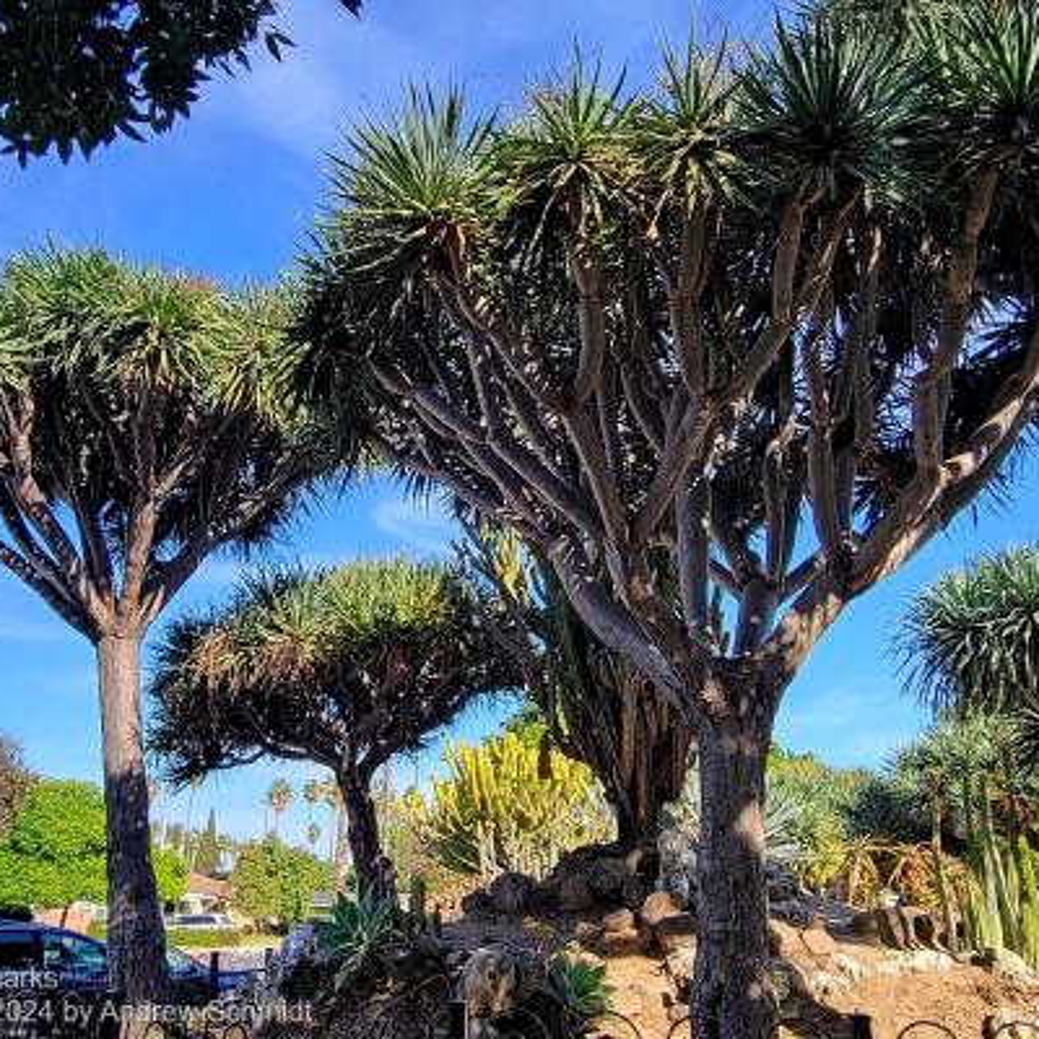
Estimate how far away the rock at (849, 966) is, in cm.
846.9
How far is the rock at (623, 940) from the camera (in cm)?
897.7
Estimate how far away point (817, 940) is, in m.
8.742
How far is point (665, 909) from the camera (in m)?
9.055
